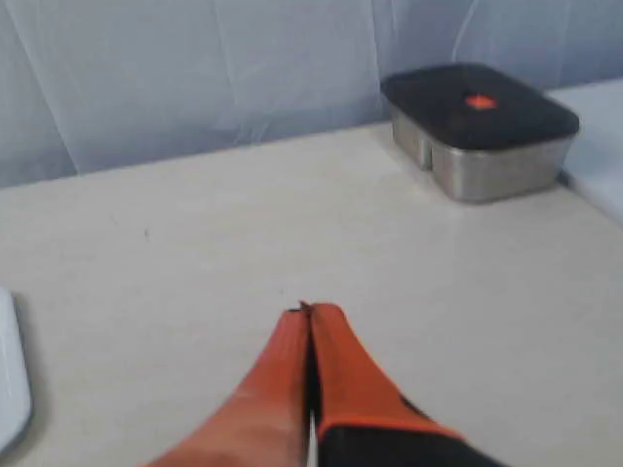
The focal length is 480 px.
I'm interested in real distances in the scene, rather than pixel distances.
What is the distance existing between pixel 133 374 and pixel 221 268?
12.9cm

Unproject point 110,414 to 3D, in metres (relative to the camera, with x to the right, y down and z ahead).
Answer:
(-0.140, 0.126, 0.345)

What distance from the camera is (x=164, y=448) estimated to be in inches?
12.66

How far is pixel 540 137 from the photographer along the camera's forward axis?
1.615 feet

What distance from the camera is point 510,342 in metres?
0.371

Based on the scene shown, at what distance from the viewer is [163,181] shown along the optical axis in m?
0.628

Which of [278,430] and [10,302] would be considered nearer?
[278,430]

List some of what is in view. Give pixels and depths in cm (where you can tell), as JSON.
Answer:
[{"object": "black lid", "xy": [479, 126], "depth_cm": 51.9}, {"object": "tray", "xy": [8, 396]}]

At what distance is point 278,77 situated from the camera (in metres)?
0.689

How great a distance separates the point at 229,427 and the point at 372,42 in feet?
2.276

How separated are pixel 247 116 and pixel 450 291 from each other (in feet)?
1.397

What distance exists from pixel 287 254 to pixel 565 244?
10.35 inches

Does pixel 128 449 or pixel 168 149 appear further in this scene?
pixel 168 149

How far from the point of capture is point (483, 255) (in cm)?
45.7

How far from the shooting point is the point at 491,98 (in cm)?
58.0

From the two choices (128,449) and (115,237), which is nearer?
(128,449)

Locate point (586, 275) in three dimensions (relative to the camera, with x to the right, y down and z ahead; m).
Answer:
(0.236, 0.036, 0.425)

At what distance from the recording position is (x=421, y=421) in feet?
0.237
